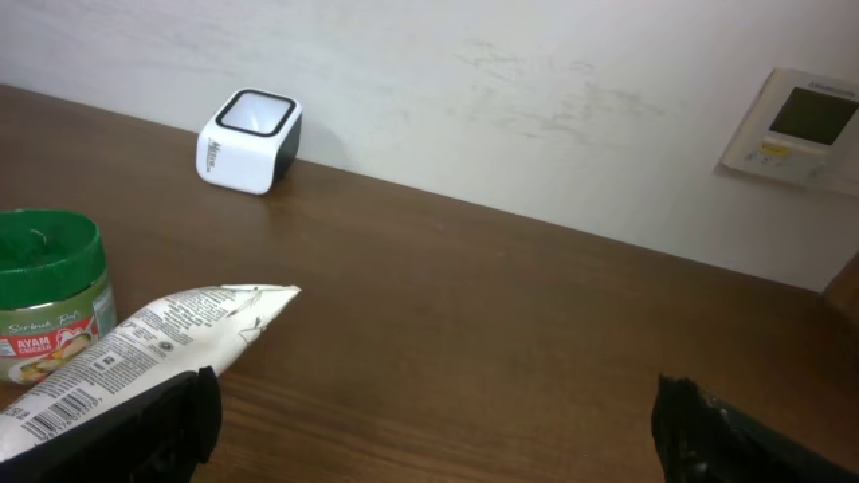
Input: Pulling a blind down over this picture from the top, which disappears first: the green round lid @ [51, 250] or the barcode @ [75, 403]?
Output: The green round lid.
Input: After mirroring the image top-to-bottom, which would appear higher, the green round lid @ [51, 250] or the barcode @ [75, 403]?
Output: The barcode.
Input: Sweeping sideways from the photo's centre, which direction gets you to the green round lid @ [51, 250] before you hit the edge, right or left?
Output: Left.
